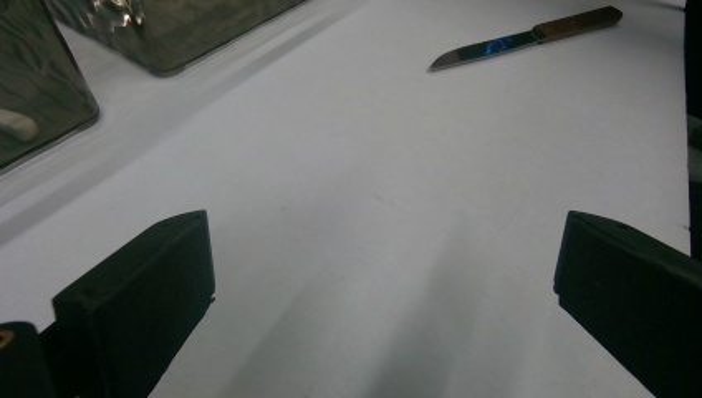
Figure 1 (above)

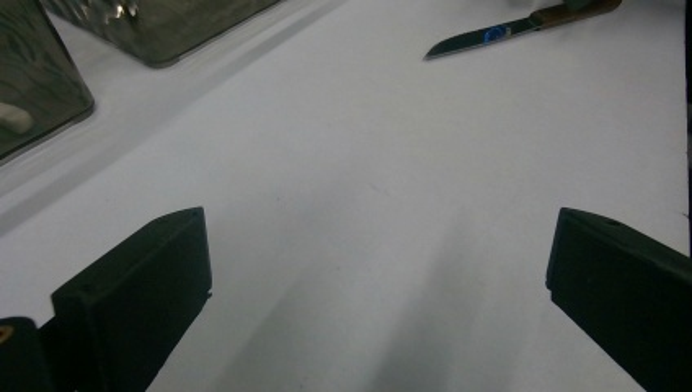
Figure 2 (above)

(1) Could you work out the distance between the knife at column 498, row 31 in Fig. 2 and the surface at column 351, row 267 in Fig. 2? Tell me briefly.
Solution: Around 210 mm.
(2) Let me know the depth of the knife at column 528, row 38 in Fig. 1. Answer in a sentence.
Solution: The depth is 263 mm.
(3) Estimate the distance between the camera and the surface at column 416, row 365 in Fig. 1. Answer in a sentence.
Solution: I'd say 122 mm.
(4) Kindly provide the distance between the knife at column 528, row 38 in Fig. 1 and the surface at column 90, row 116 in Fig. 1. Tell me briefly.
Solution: Around 282 mm, point to point.
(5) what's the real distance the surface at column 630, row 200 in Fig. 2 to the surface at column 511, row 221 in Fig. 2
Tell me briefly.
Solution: Straight line: 69 mm.
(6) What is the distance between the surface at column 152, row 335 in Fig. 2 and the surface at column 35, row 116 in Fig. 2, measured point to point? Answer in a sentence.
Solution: It's about 140 mm.
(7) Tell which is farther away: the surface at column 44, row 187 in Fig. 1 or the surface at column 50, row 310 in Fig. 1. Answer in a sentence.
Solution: The surface at column 44, row 187 in Fig. 1 is farther.
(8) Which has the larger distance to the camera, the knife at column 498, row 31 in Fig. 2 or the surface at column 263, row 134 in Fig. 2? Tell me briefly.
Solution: Probably the knife at column 498, row 31 in Fig. 2.
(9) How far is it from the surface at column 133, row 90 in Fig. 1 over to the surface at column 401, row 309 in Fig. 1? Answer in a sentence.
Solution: My estimate is 173 mm.
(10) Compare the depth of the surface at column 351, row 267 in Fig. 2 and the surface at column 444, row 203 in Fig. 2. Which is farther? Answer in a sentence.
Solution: That would be the surface at column 444, row 203 in Fig. 2.
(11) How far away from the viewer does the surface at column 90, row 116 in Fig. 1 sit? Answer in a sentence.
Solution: It's roughly 166 mm from the lens.
